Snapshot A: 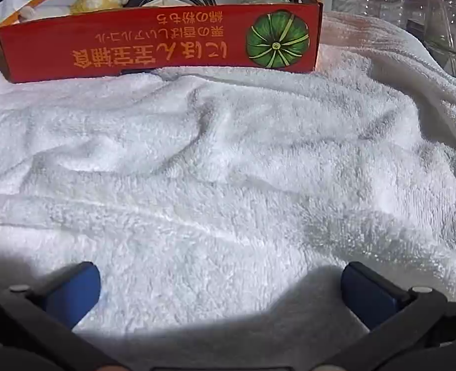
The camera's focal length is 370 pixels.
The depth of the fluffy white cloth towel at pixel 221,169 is 19.7 cm.
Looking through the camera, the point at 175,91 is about 29.6 cm away.
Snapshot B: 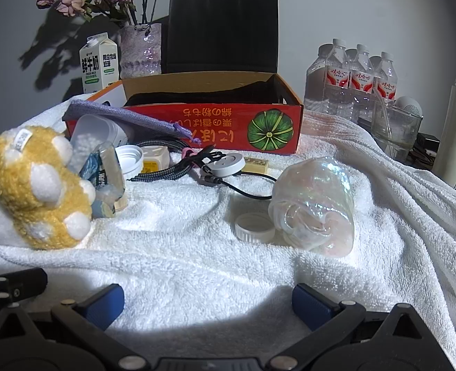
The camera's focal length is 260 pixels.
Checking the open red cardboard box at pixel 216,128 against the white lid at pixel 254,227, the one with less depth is the white lid.
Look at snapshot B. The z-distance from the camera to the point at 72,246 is 15.5 cm.
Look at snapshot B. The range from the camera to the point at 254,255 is 15.3 cm.
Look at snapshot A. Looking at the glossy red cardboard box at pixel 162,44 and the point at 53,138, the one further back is the glossy red cardboard box at pixel 162,44.
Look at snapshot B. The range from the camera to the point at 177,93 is 48.7 cm.
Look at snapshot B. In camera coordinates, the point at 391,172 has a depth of 23.7 cm.
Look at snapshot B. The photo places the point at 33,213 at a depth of 12.4 cm.
